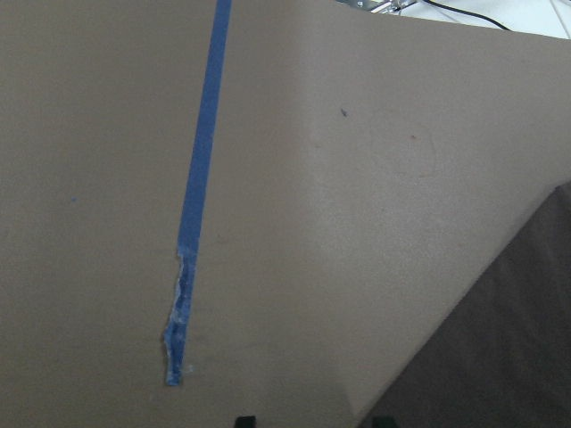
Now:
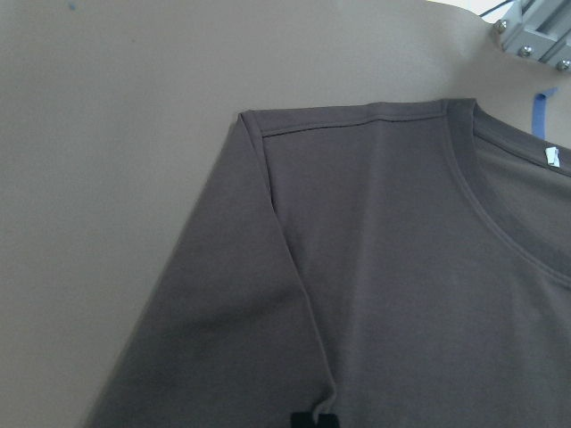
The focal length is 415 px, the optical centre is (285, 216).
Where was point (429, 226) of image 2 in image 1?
out of view
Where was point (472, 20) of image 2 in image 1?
out of view
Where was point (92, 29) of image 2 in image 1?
[366, 132]
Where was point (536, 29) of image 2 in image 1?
out of view
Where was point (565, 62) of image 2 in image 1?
out of view
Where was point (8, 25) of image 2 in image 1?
[290, 143]
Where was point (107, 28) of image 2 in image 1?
[378, 127]
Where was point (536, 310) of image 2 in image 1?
out of view
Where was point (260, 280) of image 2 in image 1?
out of view
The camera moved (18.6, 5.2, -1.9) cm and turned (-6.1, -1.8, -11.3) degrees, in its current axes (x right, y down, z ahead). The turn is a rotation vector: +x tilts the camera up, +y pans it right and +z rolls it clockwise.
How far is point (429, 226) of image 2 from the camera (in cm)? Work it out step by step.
In image 1: out of view, so can't triangulate
Depth ≈ 24.7 cm
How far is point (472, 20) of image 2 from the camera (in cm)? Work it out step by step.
In image 1: out of view, so can't triangulate
Depth ≈ 31.8 cm
